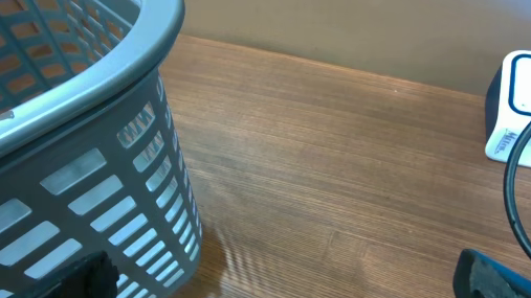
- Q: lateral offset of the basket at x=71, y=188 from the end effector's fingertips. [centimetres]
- left 10.0cm
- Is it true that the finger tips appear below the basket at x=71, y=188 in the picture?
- yes
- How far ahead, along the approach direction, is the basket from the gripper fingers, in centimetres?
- 6.3cm
